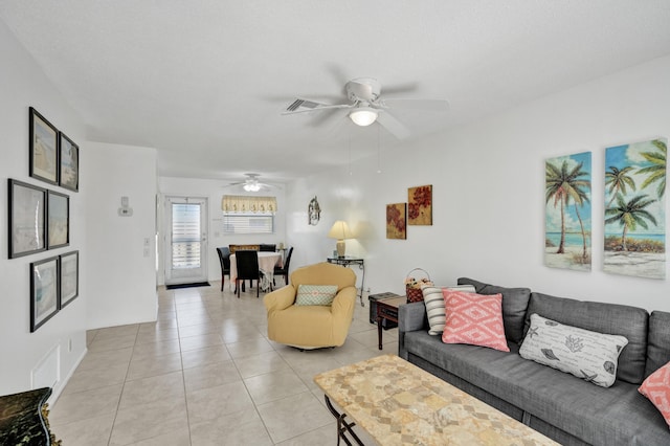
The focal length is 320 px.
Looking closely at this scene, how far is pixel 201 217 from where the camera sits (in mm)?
7625

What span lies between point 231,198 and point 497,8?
7.07m

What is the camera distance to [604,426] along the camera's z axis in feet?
5.08

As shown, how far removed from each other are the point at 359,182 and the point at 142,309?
378cm

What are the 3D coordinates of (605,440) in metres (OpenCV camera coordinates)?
(1.30, 1.04, 1.54)

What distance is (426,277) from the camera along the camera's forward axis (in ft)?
13.3

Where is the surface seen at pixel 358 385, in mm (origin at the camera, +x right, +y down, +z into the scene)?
(133, 920, 1813)

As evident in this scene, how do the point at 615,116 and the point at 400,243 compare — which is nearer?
the point at 615,116

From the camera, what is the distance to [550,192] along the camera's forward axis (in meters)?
2.75

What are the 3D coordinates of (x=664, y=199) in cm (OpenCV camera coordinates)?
(217, -16, 211)

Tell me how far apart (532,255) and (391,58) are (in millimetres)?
2130

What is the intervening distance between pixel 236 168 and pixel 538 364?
547cm

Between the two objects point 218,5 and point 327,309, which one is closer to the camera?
point 218,5

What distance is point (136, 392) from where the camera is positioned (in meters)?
2.62

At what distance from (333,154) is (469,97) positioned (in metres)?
2.60

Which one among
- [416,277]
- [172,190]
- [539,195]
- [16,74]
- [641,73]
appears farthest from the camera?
[172,190]

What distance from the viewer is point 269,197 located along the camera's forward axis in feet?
27.6

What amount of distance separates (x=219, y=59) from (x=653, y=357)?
3.26 meters

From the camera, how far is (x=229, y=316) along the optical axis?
472cm

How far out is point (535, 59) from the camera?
84.7 inches

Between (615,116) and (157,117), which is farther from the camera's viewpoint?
(157,117)

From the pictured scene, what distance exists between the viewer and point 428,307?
2799mm

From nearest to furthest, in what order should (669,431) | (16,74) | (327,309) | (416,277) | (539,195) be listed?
(669,431)
(16,74)
(539,195)
(327,309)
(416,277)
